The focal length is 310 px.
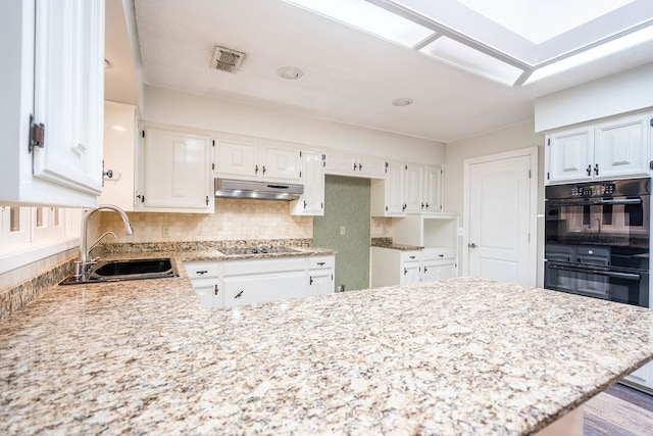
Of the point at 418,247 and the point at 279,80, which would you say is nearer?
the point at 279,80

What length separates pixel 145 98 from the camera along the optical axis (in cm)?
270

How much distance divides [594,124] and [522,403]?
9.48 feet

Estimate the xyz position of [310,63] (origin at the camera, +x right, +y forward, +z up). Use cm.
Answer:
(-12, 227, 113)

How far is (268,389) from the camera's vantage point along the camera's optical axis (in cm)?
56

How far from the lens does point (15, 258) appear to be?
114 centimetres

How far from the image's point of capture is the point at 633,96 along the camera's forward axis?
7.44 feet

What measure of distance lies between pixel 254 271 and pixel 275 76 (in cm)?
170

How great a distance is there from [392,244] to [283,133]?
2176 millimetres

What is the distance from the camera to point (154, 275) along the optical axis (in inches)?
71.0

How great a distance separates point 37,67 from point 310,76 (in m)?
2.20

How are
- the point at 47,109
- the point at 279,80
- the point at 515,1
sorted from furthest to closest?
the point at 279,80 > the point at 515,1 > the point at 47,109

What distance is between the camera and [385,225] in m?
4.41

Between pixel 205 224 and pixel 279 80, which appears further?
pixel 205 224

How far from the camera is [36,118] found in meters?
0.49

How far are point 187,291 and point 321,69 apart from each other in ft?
6.04

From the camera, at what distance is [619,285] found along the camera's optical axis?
2365 mm

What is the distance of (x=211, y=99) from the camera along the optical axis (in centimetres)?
298

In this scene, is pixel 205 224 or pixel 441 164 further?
pixel 441 164

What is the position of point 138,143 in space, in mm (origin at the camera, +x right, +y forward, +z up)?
(-1603, 2641, 634)

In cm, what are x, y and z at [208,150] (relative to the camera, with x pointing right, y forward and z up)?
(-113, 298, 65)

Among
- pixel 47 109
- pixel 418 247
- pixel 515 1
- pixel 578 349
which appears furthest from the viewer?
pixel 418 247

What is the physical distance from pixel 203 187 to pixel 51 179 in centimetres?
247
